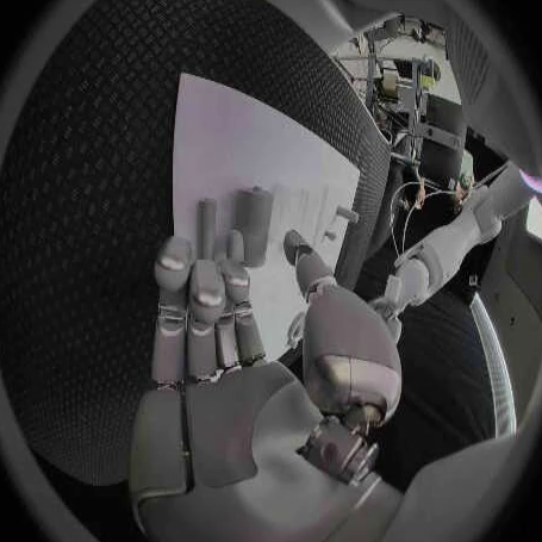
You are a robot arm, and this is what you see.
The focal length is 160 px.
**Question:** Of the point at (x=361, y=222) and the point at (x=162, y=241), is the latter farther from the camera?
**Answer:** nope

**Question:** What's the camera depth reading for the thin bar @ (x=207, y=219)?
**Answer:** 12.0 centimetres

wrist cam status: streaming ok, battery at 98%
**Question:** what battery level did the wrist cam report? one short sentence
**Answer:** The wrist cam reported its battery at 98%.

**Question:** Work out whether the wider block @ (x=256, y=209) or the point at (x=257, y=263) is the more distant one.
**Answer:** the point at (x=257, y=263)

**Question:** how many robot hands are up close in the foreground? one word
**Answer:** One

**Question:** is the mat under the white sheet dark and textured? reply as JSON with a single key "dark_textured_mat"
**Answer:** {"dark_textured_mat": true}

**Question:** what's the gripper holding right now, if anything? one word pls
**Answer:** Nothing

